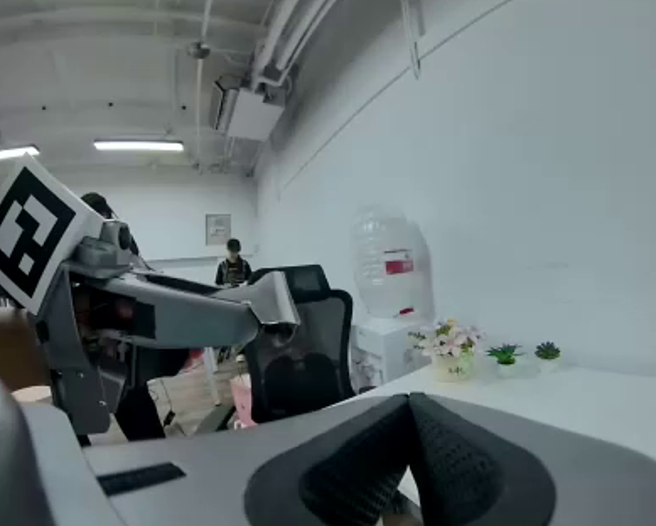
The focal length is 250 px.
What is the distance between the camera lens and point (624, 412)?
0.763 feet

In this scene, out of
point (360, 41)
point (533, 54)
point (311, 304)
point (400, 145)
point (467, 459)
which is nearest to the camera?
point (467, 459)

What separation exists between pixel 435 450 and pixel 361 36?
2.374m

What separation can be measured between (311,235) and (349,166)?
84.7 cm

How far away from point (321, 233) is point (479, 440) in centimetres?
216.3

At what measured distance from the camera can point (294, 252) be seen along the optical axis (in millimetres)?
2909

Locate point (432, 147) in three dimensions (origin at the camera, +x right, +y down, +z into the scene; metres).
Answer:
(0.448, -0.535, 1.030)

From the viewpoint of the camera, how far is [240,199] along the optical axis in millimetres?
5041

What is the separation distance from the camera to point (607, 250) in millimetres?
418

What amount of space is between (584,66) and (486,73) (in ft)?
1.286

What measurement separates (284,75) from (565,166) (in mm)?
2410

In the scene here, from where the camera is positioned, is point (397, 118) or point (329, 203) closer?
point (397, 118)

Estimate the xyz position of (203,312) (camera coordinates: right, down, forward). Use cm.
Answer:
(-7.5, 2.9, 15.2)

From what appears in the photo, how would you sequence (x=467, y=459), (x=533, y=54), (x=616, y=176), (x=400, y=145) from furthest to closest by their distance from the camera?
1. (x=400, y=145)
2. (x=533, y=54)
3. (x=616, y=176)
4. (x=467, y=459)

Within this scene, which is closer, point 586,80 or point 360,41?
point 586,80

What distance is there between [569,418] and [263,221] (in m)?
4.487

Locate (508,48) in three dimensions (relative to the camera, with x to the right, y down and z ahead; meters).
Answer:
(0.612, -0.847, 0.633)

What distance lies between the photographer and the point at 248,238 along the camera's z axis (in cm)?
506.3

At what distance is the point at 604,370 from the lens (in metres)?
0.396

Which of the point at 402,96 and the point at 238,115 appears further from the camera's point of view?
the point at 238,115

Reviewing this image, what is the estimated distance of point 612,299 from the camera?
403mm

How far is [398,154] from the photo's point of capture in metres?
1.249

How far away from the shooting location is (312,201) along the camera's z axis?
2364mm
